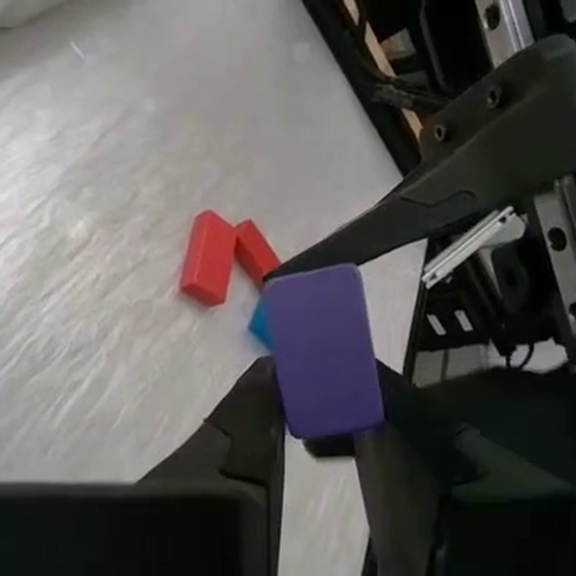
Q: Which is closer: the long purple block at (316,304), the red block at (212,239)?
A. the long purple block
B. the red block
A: A.
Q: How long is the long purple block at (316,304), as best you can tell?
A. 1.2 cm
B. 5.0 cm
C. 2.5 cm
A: C.
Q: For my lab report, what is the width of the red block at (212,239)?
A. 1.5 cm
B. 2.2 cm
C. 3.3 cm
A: C.
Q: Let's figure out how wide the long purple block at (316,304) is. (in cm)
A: 1.5 cm
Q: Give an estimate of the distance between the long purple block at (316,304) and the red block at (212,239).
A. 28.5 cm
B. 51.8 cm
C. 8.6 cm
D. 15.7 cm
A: A.
